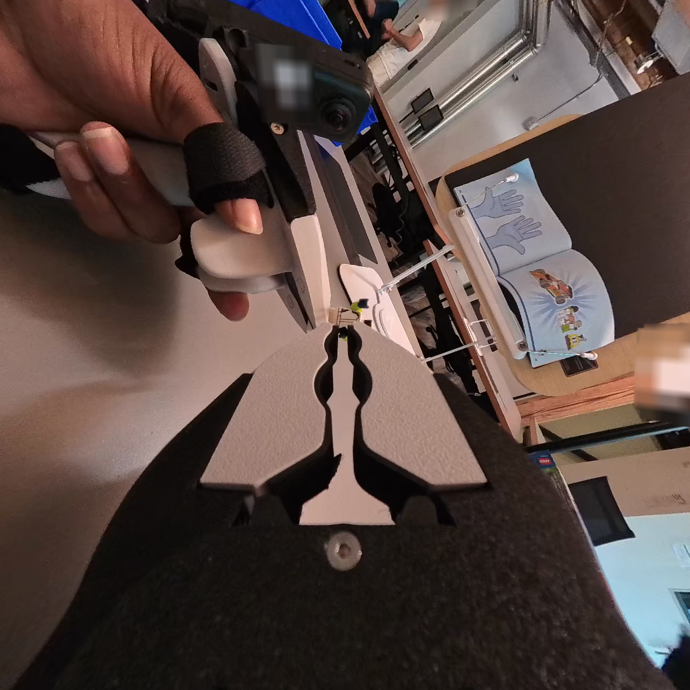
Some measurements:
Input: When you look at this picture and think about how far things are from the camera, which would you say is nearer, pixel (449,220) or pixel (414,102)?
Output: pixel (449,220)
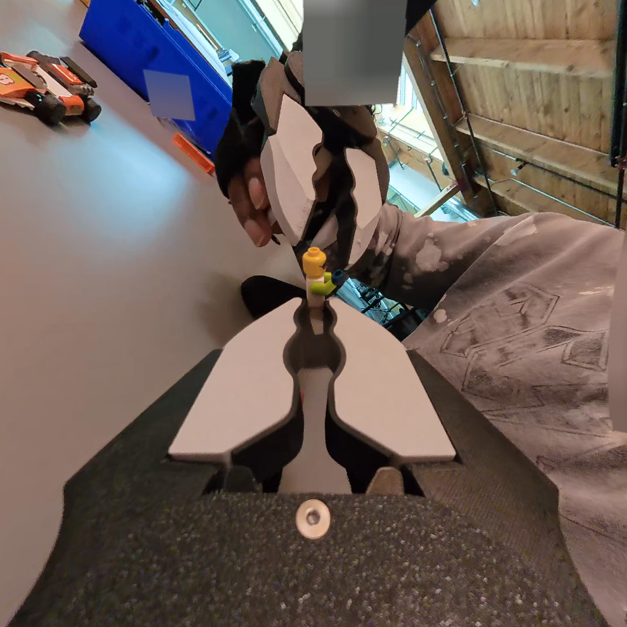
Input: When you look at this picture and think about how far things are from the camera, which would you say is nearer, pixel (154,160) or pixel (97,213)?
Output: pixel (97,213)
